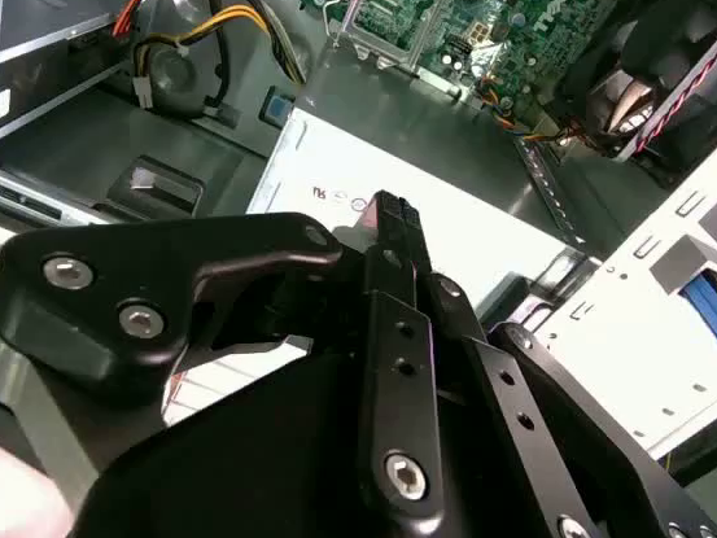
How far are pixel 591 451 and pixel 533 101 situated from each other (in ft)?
0.892

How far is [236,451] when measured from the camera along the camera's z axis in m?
0.066

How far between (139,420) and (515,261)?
0.188 metres

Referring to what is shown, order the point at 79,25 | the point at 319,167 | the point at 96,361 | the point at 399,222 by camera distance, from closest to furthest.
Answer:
1. the point at 96,361
2. the point at 399,222
3. the point at 319,167
4. the point at 79,25

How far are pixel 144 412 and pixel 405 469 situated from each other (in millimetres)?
36

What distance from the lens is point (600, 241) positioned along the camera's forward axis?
0.759ft

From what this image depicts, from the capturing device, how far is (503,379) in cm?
9.6

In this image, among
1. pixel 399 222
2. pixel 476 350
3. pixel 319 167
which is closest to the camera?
pixel 476 350

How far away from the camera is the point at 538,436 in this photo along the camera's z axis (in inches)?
3.22

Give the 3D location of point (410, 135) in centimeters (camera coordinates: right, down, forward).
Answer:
(2.3, -6.0, 23.0)

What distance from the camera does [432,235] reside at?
0.221 m

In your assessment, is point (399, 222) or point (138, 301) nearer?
point (138, 301)

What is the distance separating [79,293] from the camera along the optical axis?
70 mm

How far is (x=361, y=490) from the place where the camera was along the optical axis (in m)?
0.062

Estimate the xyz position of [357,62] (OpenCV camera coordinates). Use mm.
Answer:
(-1, -114, 280)

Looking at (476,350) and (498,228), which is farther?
(498,228)

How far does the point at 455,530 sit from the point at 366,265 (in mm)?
60

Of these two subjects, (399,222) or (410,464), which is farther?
(399,222)

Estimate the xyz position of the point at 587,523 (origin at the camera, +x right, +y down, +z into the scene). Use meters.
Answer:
(0.031, 0.034, 0.069)

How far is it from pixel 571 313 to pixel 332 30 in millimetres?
210

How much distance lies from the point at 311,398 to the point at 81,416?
0.032 metres

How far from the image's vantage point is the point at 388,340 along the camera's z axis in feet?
0.290

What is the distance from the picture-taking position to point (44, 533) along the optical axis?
0.375 m
